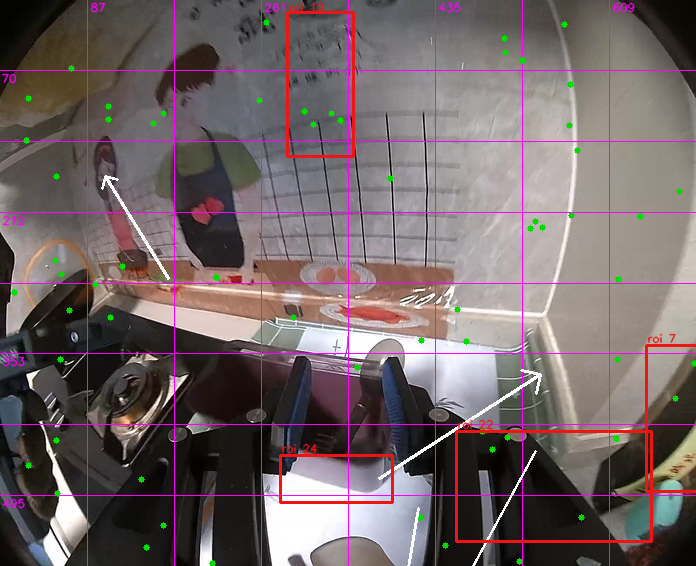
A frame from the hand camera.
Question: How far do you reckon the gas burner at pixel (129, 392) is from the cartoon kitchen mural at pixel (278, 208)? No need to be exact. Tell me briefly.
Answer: I'd say 0.37 meters.

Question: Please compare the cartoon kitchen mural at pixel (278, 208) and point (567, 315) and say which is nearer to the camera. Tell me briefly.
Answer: Closer: point (567, 315)

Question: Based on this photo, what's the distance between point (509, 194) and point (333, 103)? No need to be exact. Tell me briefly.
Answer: Around 0.23 meters, point to point.

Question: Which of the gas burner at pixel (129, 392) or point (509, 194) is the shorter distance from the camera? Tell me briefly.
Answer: point (509, 194)

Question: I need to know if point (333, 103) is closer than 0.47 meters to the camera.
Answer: yes

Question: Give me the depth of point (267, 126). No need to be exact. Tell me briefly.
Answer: 0.29 meters, roughly.

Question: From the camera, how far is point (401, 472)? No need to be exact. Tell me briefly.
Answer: Point (401, 472) sits about 0.23 meters away.

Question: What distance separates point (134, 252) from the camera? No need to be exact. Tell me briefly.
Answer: 0.55 meters.

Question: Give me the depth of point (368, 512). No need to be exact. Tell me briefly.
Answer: Roughly 0.20 meters.

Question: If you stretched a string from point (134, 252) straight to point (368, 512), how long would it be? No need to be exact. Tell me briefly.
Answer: It comes to 0.76 meters.

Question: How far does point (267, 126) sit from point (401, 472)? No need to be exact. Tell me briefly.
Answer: It's about 0.44 meters.

